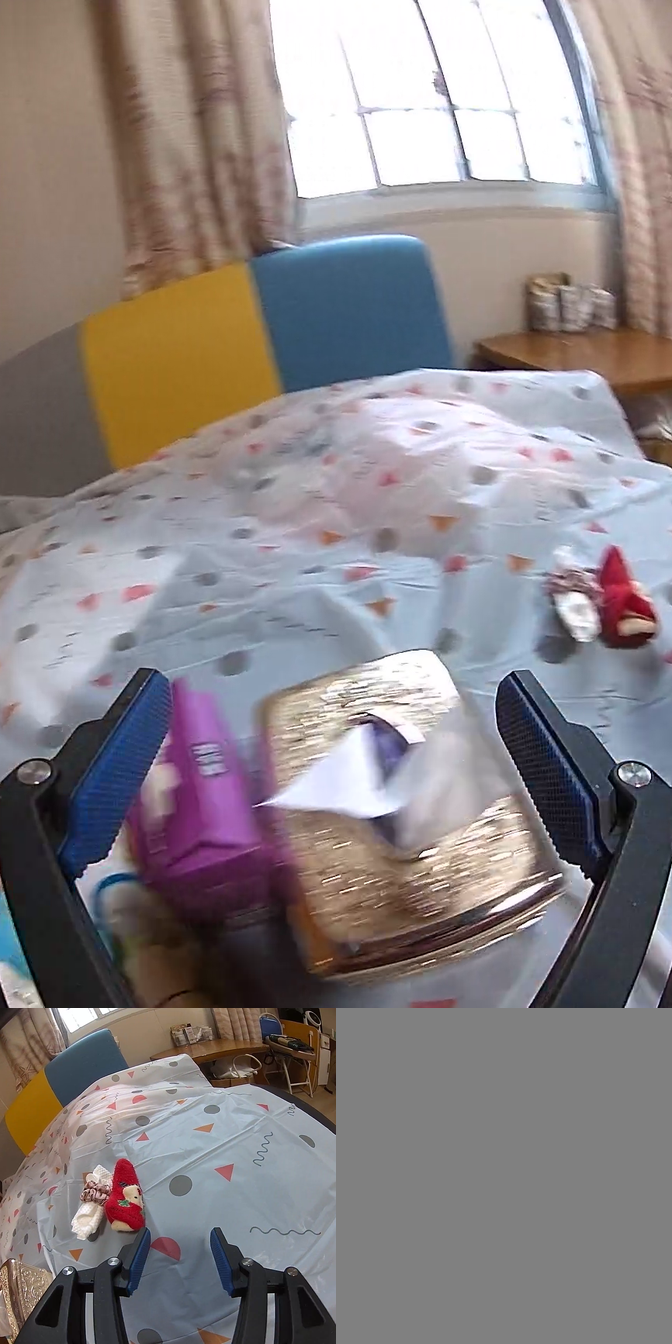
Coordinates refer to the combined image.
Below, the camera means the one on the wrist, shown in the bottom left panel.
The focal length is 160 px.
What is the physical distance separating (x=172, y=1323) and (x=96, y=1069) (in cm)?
88.3

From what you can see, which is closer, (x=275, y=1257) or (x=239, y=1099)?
(x=275, y=1257)

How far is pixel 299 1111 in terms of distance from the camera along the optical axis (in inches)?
8.23

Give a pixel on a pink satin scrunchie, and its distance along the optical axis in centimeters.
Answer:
[94, 1193], 19.6 centimeters

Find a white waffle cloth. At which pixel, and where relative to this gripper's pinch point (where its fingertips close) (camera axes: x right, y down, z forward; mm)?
[88, 1218], offset (-116, 7, 59)

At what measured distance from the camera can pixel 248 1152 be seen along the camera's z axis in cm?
19.9

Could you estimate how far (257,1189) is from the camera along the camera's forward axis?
0.166m

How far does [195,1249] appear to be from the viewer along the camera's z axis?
0.154 m

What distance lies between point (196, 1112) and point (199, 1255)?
0.250 meters

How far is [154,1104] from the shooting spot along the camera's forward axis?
0.348 metres

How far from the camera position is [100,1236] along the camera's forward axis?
0.205m

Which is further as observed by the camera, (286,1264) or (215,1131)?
(215,1131)

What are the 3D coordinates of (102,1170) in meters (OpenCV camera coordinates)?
(-0.101, -0.009, 0.230)

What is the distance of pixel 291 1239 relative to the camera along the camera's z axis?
0.118 m

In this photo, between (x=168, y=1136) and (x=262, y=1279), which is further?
(x=168, y=1136)

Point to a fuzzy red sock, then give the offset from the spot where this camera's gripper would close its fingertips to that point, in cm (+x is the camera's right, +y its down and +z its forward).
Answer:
[127, 1196], offset (-6.0, -2.2, 6.1)

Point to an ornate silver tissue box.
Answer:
(20, 1289)

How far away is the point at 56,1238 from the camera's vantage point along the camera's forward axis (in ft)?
0.706

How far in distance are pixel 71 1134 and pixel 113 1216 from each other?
0.947ft

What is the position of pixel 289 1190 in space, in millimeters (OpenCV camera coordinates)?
(144, 15, 148)

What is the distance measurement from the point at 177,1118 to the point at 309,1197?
0.261m

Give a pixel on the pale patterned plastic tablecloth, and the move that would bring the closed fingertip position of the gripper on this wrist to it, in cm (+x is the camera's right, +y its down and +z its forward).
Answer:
(235,1152), offset (8.3, -8.0, 8.1)
